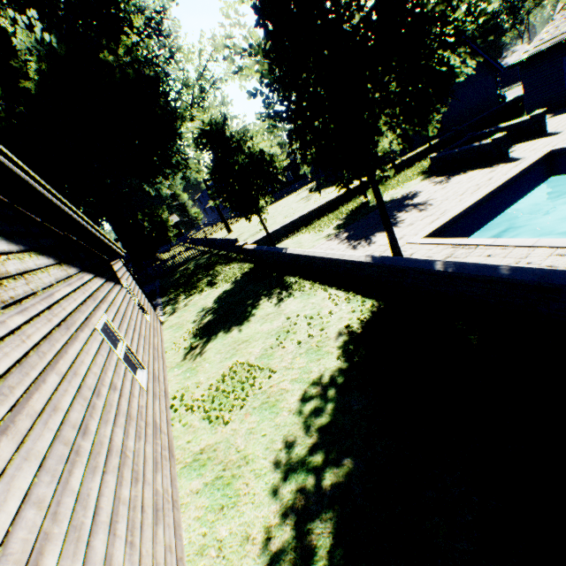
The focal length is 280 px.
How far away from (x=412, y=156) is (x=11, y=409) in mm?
24988

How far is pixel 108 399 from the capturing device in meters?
3.99

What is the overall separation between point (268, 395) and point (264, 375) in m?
0.67

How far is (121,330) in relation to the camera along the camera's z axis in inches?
255

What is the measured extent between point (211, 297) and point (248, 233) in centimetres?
1579

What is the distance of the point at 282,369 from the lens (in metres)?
6.02

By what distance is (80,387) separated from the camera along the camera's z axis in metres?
3.48

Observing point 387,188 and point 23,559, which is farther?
point 387,188

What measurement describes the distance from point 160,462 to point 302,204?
28004mm

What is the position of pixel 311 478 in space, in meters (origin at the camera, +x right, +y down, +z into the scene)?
(0.37, 2.54, 3.69)

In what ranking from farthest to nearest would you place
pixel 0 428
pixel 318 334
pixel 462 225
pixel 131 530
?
1. pixel 462 225
2. pixel 318 334
3. pixel 131 530
4. pixel 0 428

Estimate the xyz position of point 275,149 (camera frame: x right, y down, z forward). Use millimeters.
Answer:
(-201, -3579, 7559)

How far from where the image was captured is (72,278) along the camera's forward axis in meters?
5.48

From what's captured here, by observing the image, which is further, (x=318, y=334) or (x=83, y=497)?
(x=318, y=334)

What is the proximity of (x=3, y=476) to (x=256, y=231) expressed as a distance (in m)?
25.8

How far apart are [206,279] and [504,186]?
14510 millimetres

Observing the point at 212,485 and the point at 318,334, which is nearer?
the point at 212,485

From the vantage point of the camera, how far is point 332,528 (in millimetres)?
3100

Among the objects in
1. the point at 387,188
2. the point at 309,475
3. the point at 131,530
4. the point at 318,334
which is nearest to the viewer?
the point at 131,530

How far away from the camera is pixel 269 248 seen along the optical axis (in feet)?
43.9

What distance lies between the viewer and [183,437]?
546 centimetres

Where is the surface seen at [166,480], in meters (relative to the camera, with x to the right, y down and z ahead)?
(-1.73, 2.94, 4.21)

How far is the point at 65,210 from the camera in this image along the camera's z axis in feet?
18.5
